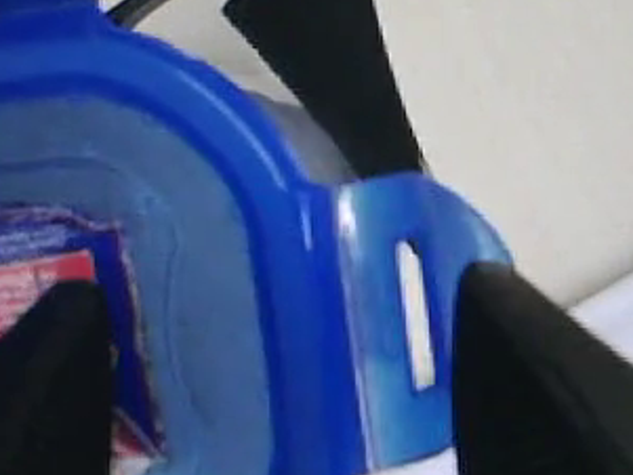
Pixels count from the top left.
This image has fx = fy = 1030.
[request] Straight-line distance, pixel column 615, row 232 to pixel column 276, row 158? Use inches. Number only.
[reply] 9.3
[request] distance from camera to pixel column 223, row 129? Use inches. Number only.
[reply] 4.8
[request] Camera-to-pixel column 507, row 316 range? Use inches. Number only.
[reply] 4.1
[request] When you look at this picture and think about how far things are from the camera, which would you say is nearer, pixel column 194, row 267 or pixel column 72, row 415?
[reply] pixel column 72, row 415
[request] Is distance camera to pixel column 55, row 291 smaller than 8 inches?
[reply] Yes
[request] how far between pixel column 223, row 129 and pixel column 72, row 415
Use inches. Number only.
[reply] 1.5
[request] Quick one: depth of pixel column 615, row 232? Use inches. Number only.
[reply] 13.3
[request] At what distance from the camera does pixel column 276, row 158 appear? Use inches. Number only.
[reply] 4.8
